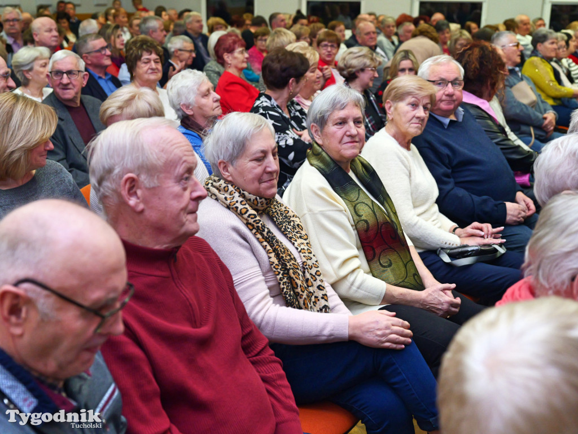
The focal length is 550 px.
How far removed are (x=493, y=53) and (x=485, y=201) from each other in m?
1.12

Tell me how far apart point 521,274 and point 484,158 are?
742 millimetres

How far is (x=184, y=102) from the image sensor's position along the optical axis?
10.0 feet

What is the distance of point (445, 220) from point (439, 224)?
72 mm

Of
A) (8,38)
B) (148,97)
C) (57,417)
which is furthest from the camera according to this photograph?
(8,38)

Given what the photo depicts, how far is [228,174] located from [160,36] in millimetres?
5339

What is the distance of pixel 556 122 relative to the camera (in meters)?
5.52

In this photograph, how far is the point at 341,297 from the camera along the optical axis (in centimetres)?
204

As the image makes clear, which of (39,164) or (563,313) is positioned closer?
(563,313)

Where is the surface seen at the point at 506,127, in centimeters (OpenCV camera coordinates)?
(149, -61, 373)

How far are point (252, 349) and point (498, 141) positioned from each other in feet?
7.95

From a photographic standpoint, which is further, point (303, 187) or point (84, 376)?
point (303, 187)

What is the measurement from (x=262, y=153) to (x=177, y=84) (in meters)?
1.51

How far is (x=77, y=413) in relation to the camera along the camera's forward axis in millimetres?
934

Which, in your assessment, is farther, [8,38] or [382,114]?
[8,38]

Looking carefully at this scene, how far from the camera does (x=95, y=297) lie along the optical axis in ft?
2.86

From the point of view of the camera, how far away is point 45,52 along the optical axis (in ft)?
12.8

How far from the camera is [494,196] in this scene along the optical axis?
9.66 ft

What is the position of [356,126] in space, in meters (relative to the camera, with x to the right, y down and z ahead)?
(0.29, -0.38, 2.31)

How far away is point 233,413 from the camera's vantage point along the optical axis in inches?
50.5

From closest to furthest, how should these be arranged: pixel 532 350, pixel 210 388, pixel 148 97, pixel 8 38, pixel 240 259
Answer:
1. pixel 532 350
2. pixel 210 388
3. pixel 240 259
4. pixel 148 97
5. pixel 8 38

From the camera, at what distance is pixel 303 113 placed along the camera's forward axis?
3.69 metres

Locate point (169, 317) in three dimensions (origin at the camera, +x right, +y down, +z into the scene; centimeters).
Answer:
(-27, 23, 125)
